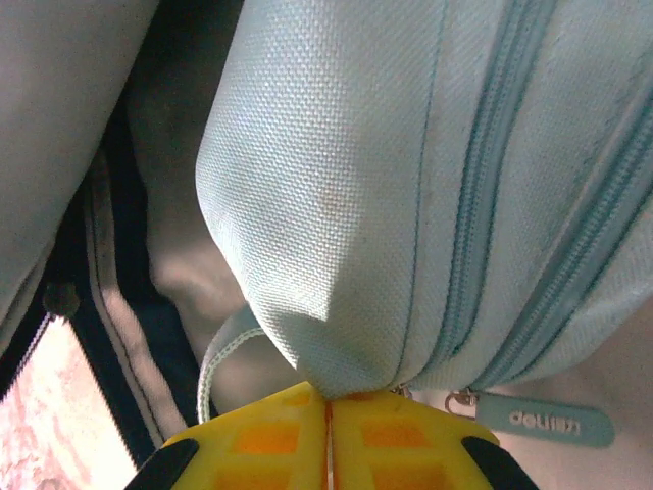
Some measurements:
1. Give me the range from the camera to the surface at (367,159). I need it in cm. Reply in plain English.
It's 6.8 centimeters away.
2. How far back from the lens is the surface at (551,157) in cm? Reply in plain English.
About 7.5 centimeters from the camera.
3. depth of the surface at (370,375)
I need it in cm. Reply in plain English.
Approximately 8.0 centimeters.
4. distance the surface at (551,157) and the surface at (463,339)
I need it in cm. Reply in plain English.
It's about 4.1 centimeters.
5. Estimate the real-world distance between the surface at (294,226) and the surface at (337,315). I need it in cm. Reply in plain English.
Just about 1.9 centimeters.
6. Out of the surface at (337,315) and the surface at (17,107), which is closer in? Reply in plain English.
The surface at (337,315).
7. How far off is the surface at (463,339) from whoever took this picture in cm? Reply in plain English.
The depth is 8.6 centimeters.
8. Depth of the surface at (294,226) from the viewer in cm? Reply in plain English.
About 7.5 centimeters.
